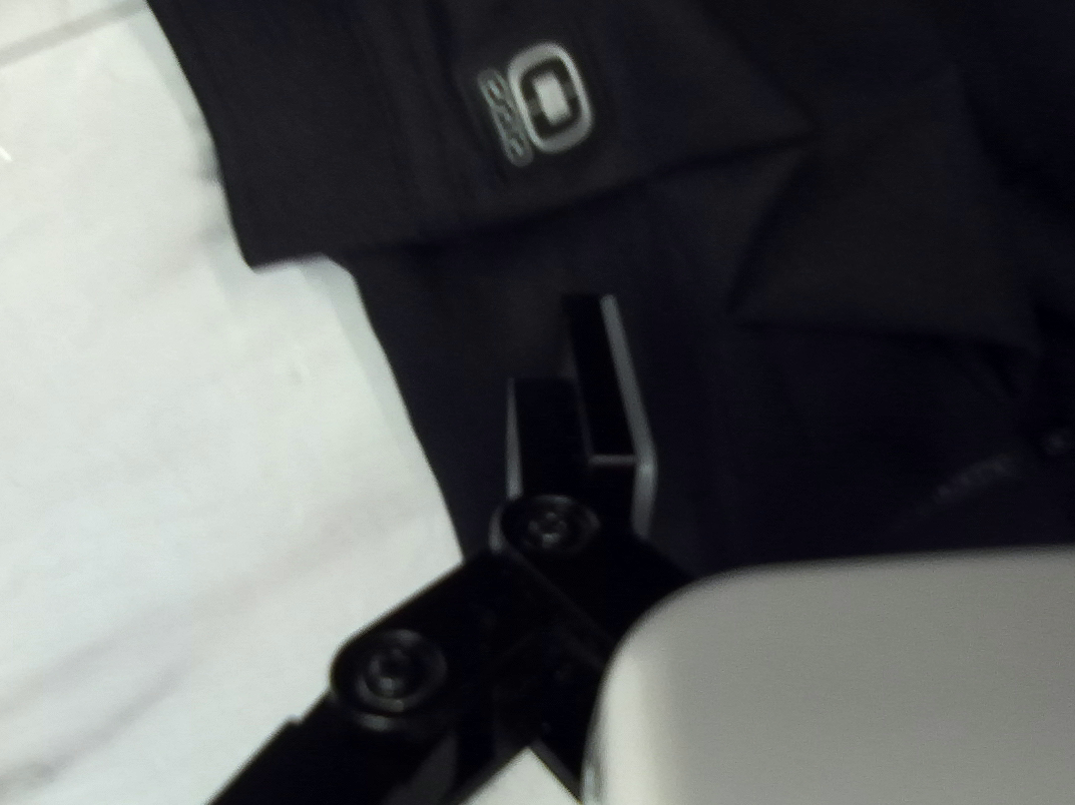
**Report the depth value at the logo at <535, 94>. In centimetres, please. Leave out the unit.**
19

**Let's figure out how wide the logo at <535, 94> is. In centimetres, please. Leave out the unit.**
2

